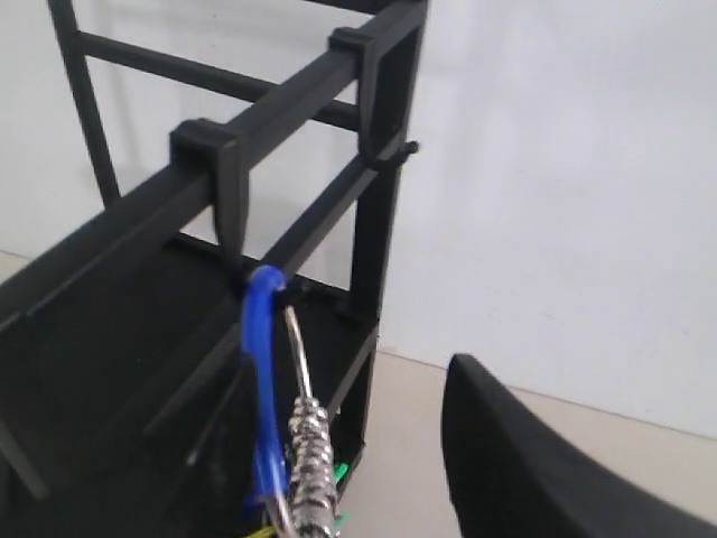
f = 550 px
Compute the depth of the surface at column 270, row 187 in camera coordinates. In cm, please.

The camera is 48.0 centimetres from the surface at column 270, row 187.

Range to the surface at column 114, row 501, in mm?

Maybe 65 millimetres.

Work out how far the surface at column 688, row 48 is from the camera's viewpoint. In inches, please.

Looks like 12.4 inches.

